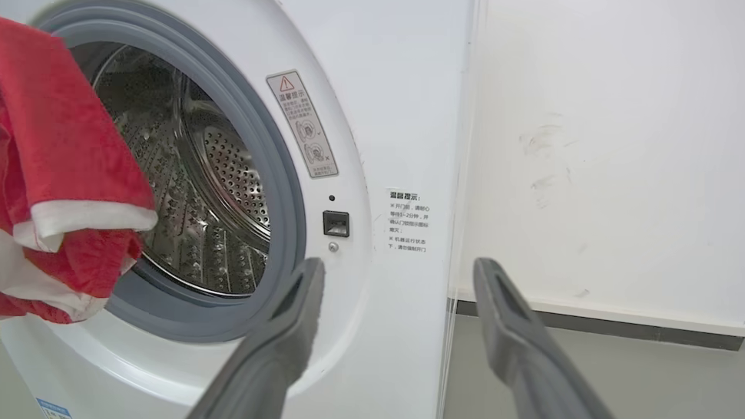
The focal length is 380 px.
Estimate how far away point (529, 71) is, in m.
0.763
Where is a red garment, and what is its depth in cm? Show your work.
Pixel: (17, 246)
Edges: (26, 26), (32, 312)
Size in pixels = sqrt((32 - 26)^2 + (312 - 26)^2) = 286 px
Real size: about 18.3 cm
Depth = focal length * real size / size in pixels = 380 * 18.3 / 286 = 24.3 cm
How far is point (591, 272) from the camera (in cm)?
88.7
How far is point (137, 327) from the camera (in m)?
0.445
